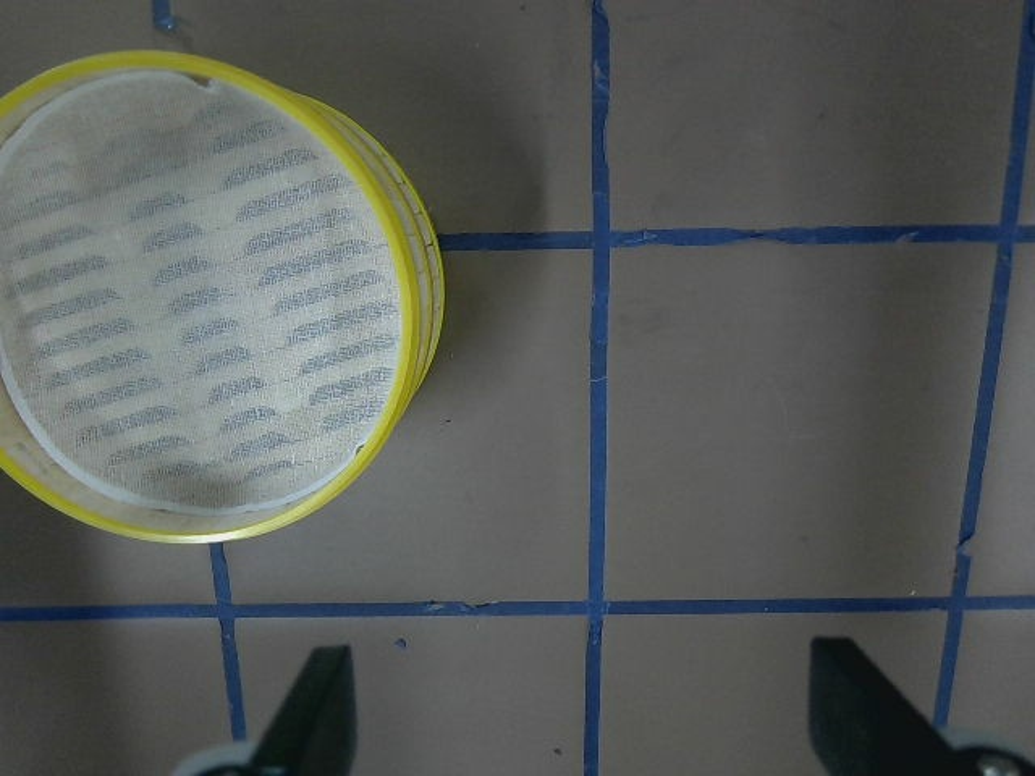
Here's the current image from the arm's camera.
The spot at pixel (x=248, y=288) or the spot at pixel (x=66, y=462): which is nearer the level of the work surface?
spot at pixel (x=248, y=288)
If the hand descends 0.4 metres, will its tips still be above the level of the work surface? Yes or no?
no
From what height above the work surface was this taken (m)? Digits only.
0.446
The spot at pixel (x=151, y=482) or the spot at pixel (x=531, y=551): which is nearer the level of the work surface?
spot at pixel (x=531, y=551)
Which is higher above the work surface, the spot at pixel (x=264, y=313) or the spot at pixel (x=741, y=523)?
spot at pixel (x=264, y=313)
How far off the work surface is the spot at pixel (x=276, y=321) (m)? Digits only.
0.075
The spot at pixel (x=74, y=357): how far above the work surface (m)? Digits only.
0.090
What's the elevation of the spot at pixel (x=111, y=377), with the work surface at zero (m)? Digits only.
0.086
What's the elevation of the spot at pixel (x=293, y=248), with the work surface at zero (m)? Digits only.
0.078
